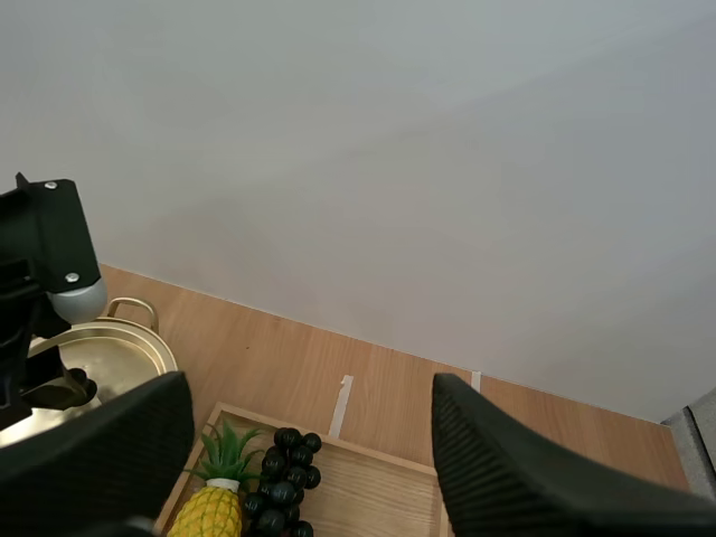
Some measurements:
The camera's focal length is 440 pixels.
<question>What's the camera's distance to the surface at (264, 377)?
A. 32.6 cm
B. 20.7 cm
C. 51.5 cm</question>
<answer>C</answer>
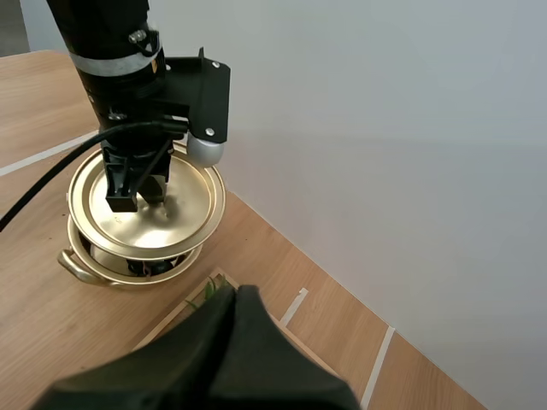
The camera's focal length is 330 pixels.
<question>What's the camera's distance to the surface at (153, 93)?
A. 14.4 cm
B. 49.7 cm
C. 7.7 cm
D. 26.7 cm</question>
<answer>D</answer>
